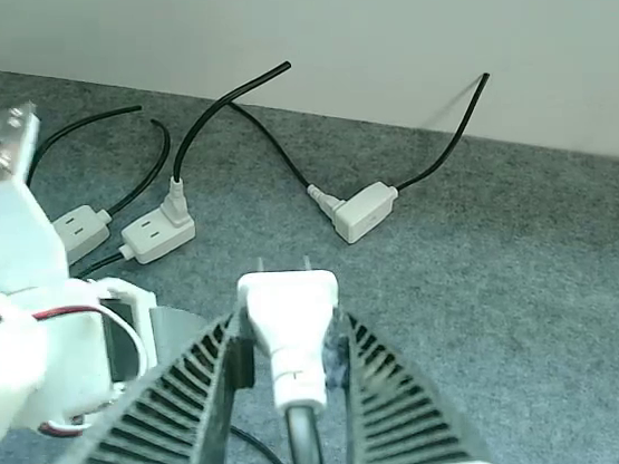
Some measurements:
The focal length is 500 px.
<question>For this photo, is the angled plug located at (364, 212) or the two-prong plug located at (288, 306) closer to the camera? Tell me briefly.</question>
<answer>The two-prong plug, I think.</answer>
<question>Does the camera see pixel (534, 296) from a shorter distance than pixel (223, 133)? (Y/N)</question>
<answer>Y</answer>
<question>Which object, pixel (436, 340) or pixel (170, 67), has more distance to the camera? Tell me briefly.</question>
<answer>Probably pixel (170, 67).</answer>
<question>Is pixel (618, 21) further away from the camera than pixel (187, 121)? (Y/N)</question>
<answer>N</answer>
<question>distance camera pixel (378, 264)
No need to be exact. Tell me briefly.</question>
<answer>About 40 centimetres from the camera.</answer>
